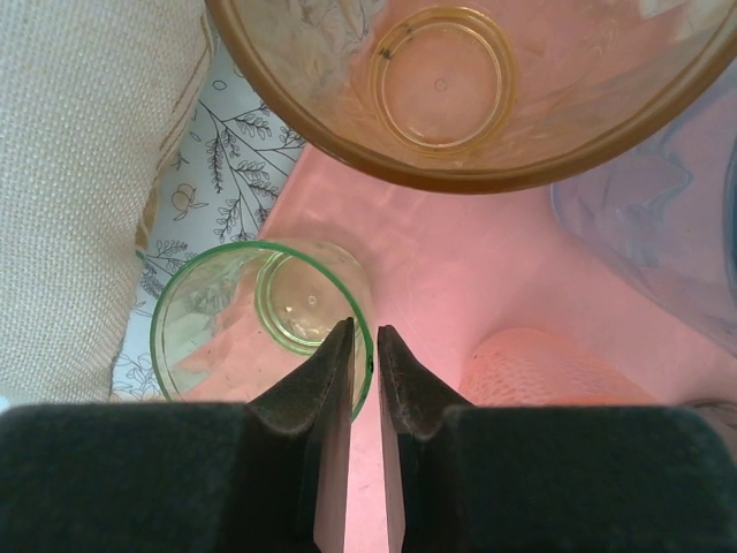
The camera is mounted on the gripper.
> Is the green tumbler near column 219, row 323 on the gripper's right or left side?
Pretty sure it's left.
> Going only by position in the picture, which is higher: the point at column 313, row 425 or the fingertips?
The fingertips are higher in the picture.
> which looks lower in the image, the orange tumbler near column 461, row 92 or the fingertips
In the image, the fingertips appear lower than the orange tumbler near column 461, row 92.
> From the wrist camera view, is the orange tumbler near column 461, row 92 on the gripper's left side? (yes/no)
No
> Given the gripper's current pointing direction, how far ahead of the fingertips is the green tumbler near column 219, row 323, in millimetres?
I'd say 16 millimetres.
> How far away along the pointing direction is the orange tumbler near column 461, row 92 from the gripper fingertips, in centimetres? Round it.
Around 10 centimetres forward.
